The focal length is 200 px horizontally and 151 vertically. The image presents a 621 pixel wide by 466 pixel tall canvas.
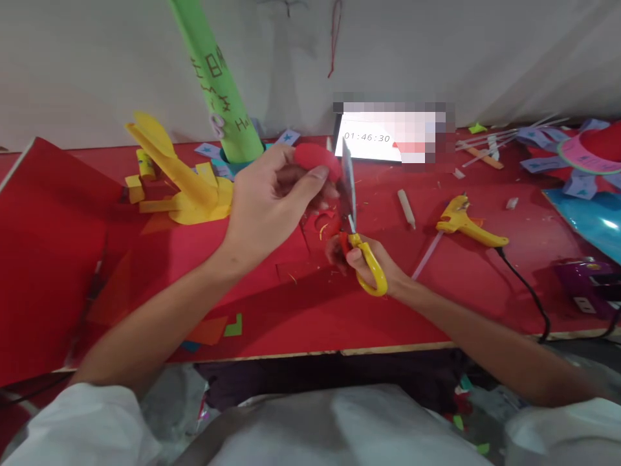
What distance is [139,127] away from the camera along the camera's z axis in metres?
0.200

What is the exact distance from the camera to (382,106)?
0.382 metres

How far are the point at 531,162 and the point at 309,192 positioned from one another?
0.513 metres

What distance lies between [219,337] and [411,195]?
462 millimetres

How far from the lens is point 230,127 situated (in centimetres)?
29.9

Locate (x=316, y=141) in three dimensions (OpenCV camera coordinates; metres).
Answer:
(0.013, -0.271, 0.464)

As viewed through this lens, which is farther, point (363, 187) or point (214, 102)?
point (363, 187)

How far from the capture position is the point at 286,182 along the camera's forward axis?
0.191 m

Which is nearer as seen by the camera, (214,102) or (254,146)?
(214,102)

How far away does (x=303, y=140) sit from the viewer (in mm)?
466

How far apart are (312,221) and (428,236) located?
21.2 centimetres

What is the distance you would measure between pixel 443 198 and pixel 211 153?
505mm

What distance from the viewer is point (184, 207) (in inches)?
15.31

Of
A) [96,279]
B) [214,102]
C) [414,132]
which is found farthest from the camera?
[414,132]

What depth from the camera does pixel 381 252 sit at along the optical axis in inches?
10.30

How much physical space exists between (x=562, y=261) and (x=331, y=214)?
0.412m

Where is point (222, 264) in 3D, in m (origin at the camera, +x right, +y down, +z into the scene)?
(-0.075, 0.035, 0.171)

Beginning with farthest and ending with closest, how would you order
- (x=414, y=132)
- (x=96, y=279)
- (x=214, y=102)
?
(x=414, y=132), (x=96, y=279), (x=214, y=102)

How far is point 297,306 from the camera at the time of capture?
0.309 meters

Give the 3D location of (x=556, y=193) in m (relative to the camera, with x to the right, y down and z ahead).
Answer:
(0.491, -0.103, 0.421)

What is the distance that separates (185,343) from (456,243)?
0.480m

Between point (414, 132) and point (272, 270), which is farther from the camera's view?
point (414, 132)

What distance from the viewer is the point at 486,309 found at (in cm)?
31.7
